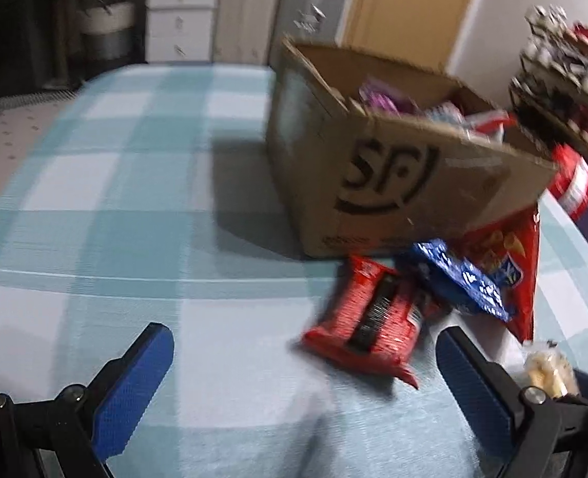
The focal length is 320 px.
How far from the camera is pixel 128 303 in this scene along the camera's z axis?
0.164 metres

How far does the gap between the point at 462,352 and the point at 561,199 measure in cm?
106.3

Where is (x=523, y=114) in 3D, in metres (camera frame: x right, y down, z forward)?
(1.345, -0.732, 1.394)

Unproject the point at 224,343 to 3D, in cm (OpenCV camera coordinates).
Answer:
(-3.8, 5.6, 16.2)

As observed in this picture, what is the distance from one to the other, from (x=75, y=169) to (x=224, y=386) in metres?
0.230

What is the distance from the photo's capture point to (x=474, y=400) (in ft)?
0.237

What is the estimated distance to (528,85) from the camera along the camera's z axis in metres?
1.213

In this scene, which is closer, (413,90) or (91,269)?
(91,269)

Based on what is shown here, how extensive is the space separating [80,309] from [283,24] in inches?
64.98

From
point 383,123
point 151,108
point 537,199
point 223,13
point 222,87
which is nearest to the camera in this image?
point 383,123

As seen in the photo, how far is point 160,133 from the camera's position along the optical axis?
288 mm

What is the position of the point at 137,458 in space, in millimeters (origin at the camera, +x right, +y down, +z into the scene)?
(-75, 103, 109)

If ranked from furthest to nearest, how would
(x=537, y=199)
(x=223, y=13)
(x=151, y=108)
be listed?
(x=223, y=13) > (x=151, y=108) > (x=537, y=199)

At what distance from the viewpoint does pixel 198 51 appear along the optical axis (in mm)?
1394

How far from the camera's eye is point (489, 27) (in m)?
1.646

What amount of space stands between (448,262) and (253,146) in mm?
212

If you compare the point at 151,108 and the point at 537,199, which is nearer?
the point at 537,199

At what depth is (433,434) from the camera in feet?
0.458

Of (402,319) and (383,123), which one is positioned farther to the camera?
(402,319)

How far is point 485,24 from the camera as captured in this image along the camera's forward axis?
1.672 meters

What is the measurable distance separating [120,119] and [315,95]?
0.825 ft

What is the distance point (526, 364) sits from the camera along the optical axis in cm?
13.2

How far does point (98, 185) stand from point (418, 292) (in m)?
0.252
